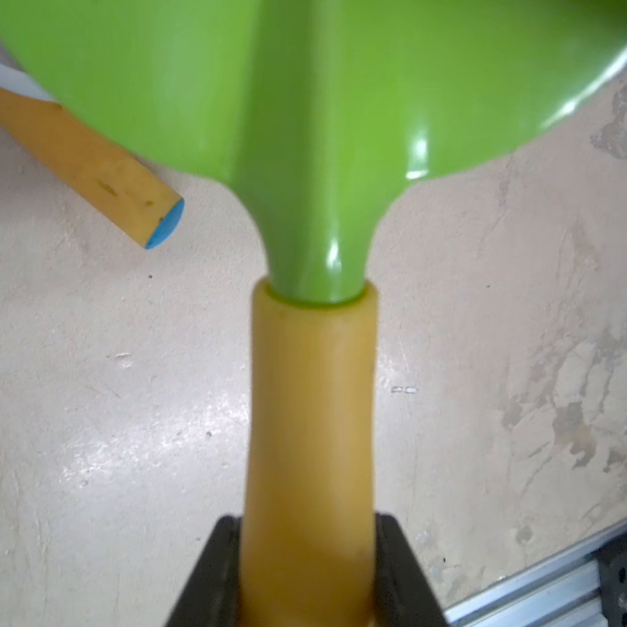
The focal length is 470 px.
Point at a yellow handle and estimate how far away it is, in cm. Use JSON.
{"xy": [310, 519], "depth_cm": 6.5}
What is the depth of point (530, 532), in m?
0.303
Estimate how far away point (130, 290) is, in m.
0.210
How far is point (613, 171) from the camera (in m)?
0.280
